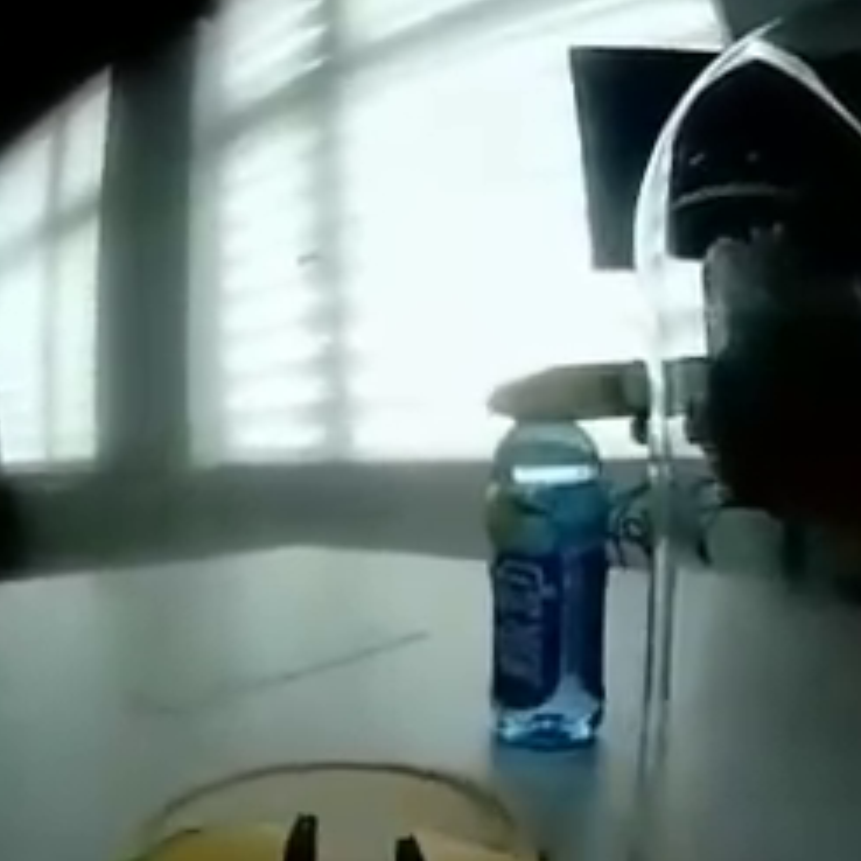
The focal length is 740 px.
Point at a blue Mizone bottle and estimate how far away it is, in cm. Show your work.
Location: (547, 481)
Edge pixels: (491, 584), (603, 584)
Span in pixels = 603 - 491 = 112 px
True span ~ 6.3 cm
Depth = focal length * true span / span in pixels = 740 * 6.3 / 112 = 41.6 cm
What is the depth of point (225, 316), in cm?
242.3
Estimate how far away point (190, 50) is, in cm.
253.7
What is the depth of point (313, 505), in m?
2.195
